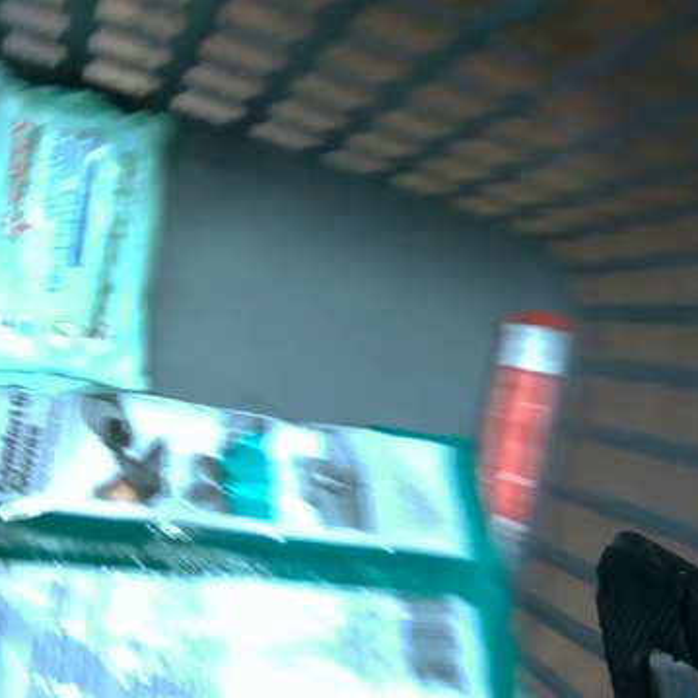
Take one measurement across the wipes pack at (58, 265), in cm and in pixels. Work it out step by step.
Actual size ≈ 12.1 cm
Endpoints: (34, 389), (92, 93)
Size in the image = √((92 - 34)² + (389 - 93)²) = 302 px
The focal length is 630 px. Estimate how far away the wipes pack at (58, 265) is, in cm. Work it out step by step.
Depth = focal length · actual size / size in the image = 630 · 12.1 / 302 = 25.2 cm
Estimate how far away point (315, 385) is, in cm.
31.4
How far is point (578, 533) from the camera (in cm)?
32.4
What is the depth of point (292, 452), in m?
0.29
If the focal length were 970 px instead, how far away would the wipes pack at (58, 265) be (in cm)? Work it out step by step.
Depth = focal length · actual size / size in the image = 970 · 12.1 / 302 = 38.9 cm
